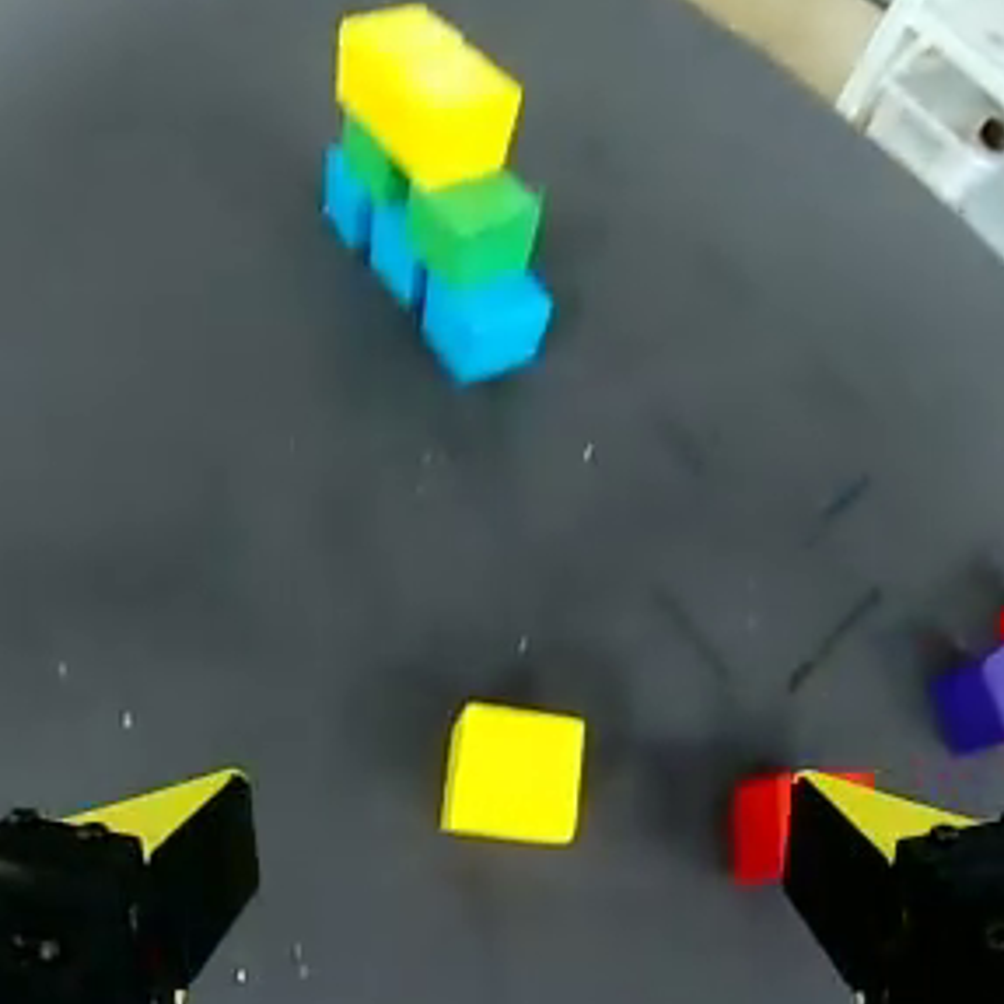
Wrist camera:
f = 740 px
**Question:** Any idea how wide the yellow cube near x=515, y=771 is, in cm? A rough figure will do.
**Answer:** I'd say 3 centimetres.

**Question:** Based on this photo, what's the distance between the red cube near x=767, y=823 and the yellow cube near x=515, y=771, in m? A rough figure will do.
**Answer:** Roughly 0.07 metres in a straight line.

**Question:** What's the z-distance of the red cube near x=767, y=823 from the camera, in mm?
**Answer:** Maybe 181 millimetres.

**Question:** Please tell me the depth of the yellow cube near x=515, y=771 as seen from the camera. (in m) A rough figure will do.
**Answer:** 0.17 metres or so.

